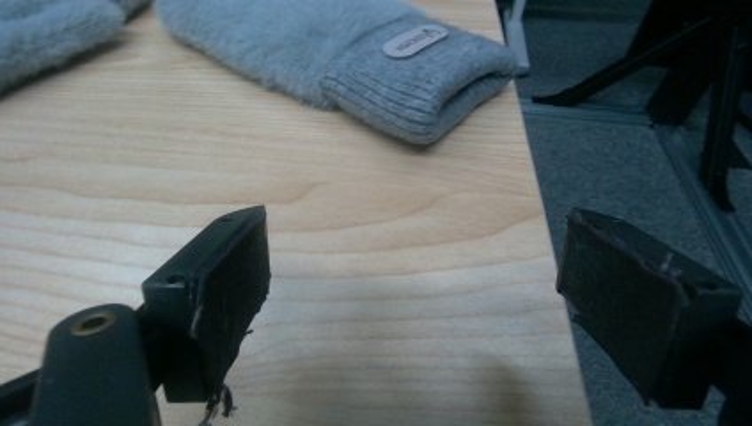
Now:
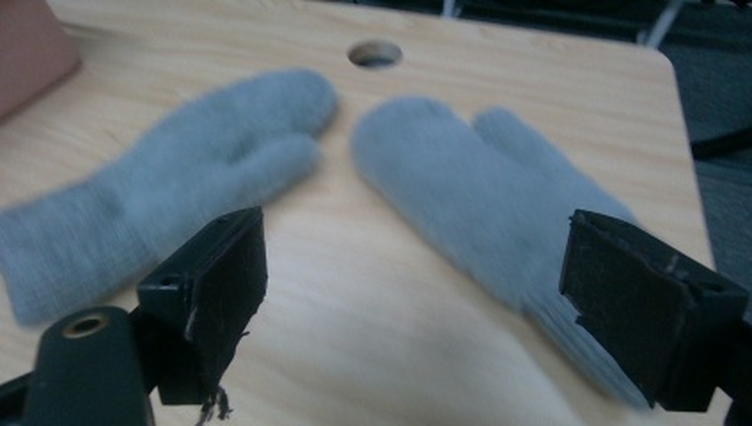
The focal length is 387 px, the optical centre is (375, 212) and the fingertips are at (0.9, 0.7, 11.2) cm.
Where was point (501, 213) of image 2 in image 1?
[293, 11]
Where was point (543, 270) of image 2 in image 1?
[334, 49]
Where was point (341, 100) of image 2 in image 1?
out of view
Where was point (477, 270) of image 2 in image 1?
[278, 71]
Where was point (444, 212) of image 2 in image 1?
[241, 27]
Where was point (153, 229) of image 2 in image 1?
out of view
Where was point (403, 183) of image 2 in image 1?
[203, 17]
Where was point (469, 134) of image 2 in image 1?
out of view
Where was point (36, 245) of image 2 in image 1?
out of view
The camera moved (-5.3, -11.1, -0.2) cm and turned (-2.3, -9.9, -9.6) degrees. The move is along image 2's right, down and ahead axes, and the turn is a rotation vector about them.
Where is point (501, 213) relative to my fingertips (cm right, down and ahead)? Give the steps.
Same point in image 1: (293, 11)
Lens distortion: small
With the camera's turn undone = (293, 11) rotated by (2.3, 9.9, 9.6) degrees = (396, -12)
Shift in y = -12 − 213 = -225 px
Pixels from centre = -12 − 212 = -224 px
Depth = (focal length × move down − pixels from centre × move ahead) / shift = (387 × (-11.1) − (-224) × (-0.2)) / (-225) = (-4295.7 − 44.8) / (-225) = -4340.5 / (-225) = 19.3 cm
Right of the camera = (x − centre x) × depth / focal length = (501 − 375) × 19.3 / 387 = 6.3 cm
Down from the camera = (y − centre y) × depth / focal length = (213 − 212) × 19.3 / 387 = 0.0 cm
From the fingertips = (right, down, depth) − fingertips = (6.3, 0.0, 19.3) − (0.9, 0.7, 11.2) = (5.4, -0.7, 8.1) cm
Is that point where the fingertips would close? no
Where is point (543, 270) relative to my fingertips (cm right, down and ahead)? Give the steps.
Same point in image 1: (334, 49)
Lens distortion: small
With the camera's turn undone = (334, 49) rotated by (2.3, 9.9, 9.6) degrees = (430, 31)
Shift in y = 31 − 270 = -239 px
Pixels from centre = 31 − 212 = -181 px
Depth = (focal length × move down − pixels from centre × move ahead) / shift = (387 × (-11.1) − (-181) × (-0.2)) / (-239) = (-4295.7 − 36.2) / (-239) = -4331.9 / (-239) = 18.1 cm
Right of the camera = (x − centre x) × depth / focal length = (543 − 375) × 18.1 / 387 = 7.9 cm
Down from the camera = (y − centre y) × depth / focal length = (270 − 212) × 18.1 / 387 = 2.7 cm
From the fingertips = (right, down, depth) − fingertips = (7.9, 2.7, 18.1) − (0.9, 0.7, 11.2) = (7.0, 2.0, 6.9) cm
Is that point where the fingertips would close? no
